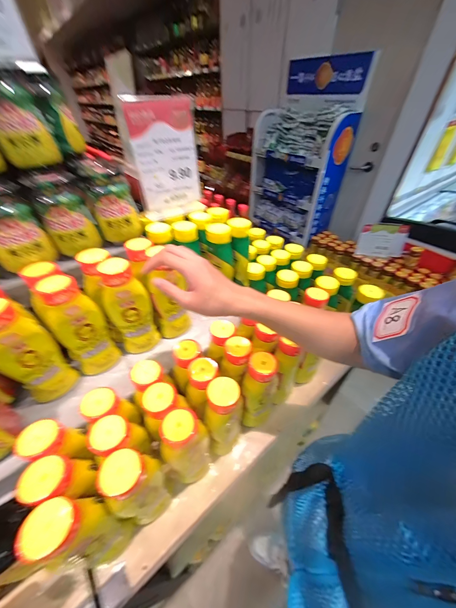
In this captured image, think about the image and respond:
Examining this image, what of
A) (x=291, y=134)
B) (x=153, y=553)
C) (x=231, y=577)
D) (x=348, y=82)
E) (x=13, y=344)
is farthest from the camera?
(x=291, y=134)

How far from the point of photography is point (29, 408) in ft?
1.441

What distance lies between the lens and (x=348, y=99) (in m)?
1.372

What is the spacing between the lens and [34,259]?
414 millimetres

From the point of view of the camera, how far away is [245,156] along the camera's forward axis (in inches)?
71.18

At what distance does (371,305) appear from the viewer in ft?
1.188

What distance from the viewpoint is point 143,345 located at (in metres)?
0.513

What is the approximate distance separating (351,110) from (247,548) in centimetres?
228.4

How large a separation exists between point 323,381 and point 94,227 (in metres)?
0.632

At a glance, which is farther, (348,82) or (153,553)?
(348,82)

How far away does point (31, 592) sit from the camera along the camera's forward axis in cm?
36.6

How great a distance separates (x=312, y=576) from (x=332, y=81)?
79.92 inches

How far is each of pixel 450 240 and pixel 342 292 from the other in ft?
3.706

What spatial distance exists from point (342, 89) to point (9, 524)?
84.43 inches

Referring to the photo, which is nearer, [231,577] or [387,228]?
[231,577]

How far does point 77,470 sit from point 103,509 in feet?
0.219

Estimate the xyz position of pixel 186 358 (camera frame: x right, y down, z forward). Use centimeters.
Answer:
(-8.0, 10.3, 43.7)

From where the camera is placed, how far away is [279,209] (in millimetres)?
1925

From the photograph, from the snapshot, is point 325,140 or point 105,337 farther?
point 325,140

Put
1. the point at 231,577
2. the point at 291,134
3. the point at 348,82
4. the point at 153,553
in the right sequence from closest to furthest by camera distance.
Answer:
the point at 153,553, the point at 231,577, the point at 348,82, the point at 291,134

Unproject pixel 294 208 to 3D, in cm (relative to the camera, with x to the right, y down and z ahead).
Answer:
(51.8, -74.6, 180.4)

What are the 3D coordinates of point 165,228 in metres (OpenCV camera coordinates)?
(-0.145, -0.174, 0.531)

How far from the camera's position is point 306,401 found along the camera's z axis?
0.578 m
